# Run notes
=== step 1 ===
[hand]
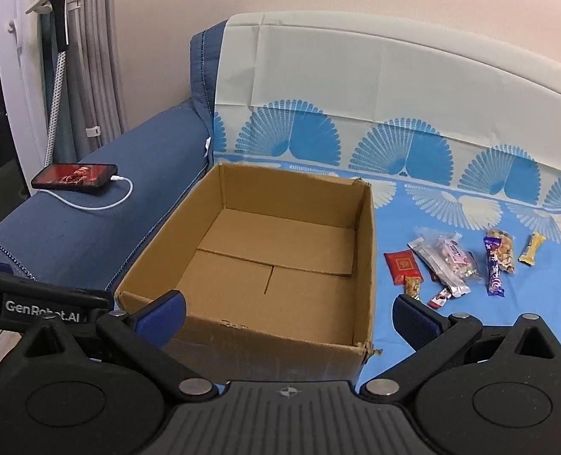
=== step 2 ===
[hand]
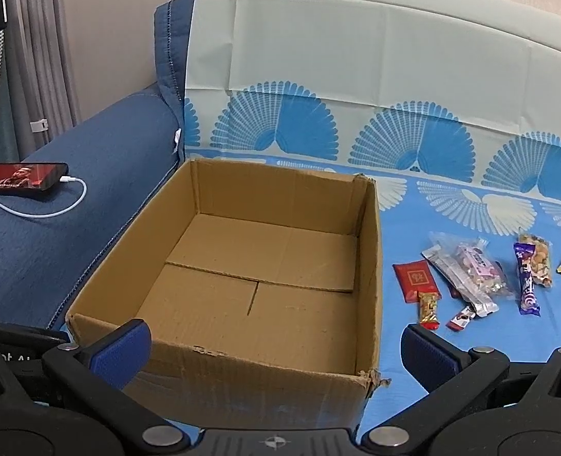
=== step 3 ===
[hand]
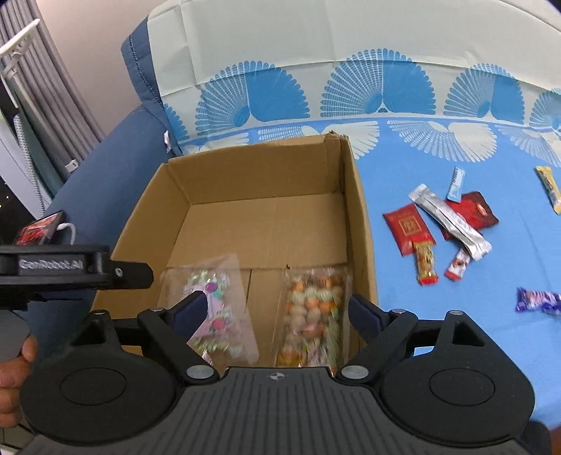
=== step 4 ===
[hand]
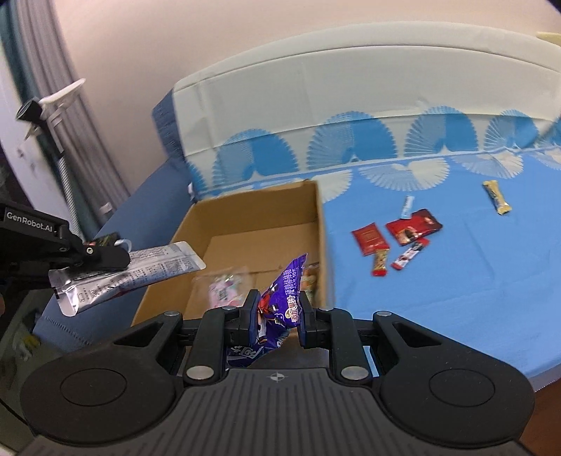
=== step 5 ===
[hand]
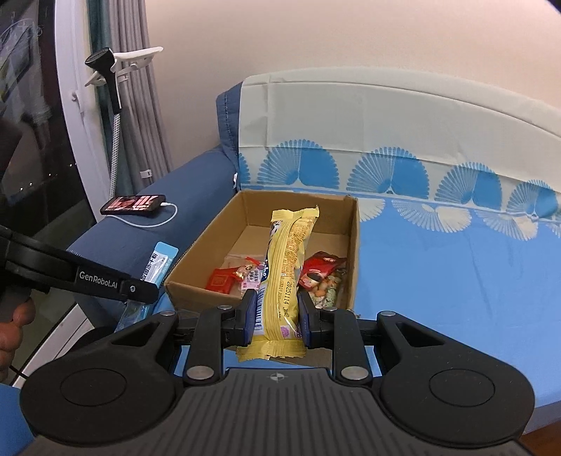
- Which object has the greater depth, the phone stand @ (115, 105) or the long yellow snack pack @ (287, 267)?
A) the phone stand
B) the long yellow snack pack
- A) the phone stand
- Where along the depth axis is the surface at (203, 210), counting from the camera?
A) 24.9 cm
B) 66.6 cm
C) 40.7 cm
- B) 66.6 cm
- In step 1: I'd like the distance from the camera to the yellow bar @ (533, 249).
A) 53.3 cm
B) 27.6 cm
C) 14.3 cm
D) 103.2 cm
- A) 53.3 cm
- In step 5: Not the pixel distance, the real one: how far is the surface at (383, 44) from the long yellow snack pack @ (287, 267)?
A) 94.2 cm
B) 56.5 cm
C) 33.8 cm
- A) 94.2 cm
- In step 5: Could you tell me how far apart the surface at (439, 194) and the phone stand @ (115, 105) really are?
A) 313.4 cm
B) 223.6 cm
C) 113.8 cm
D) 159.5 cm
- C) 113.8 cm
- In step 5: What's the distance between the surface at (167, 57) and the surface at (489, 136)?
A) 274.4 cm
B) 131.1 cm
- B) 131.1 cm
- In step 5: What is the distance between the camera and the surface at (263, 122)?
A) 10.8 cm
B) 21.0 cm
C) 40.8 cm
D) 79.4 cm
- D) 79.4 cm
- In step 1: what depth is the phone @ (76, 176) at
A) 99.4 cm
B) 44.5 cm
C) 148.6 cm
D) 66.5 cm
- B) 44.5 cm
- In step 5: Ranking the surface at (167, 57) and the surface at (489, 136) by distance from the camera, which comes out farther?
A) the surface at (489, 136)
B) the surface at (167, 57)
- B) the surface at (167, 57)
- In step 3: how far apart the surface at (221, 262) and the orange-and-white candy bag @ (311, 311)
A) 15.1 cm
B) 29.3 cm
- A) 15.1 cm
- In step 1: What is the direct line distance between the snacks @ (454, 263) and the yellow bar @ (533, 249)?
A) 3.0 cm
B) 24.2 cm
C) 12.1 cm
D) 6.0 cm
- B) 24.2 cm
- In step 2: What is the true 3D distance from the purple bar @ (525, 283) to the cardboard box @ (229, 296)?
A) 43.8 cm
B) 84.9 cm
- A) 43.8 cm
